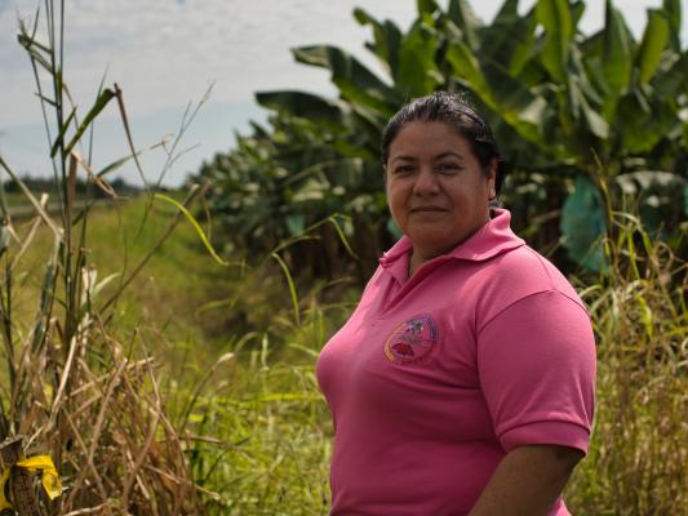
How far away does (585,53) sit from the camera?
771 cm

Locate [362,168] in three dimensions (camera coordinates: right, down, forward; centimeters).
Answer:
(16, -78, 772)

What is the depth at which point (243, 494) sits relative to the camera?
2.65m

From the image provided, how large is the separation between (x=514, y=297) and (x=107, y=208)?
19.6m

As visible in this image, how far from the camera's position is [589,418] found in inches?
49.7

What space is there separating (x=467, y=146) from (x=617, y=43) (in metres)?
5.01

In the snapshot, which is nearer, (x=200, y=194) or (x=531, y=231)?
(x=200, y=194)

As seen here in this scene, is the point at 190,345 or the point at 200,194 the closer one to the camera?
the point at 200,194

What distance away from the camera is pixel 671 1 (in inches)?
283

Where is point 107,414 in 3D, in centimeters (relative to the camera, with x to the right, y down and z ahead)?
(-54, 36, 203)

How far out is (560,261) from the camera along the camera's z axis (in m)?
7.35

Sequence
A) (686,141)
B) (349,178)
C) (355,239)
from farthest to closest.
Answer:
1. (355,239)
2. (349,178)
3. (686,141)

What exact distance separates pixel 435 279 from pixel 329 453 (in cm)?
173

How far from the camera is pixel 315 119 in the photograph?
7.24 m

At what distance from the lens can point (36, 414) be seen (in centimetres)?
184

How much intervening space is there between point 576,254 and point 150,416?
4.41 metres

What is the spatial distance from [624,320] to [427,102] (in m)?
1.42

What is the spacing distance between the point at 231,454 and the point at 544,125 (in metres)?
3.84

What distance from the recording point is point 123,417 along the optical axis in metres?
2.08

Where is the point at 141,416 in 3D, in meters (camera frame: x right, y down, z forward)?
(-0.46, 0.36, 2.03)

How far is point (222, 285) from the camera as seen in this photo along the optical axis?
35.3ft

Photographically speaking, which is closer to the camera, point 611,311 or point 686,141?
point 611,311

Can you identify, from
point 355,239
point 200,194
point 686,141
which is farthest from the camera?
point 355,239
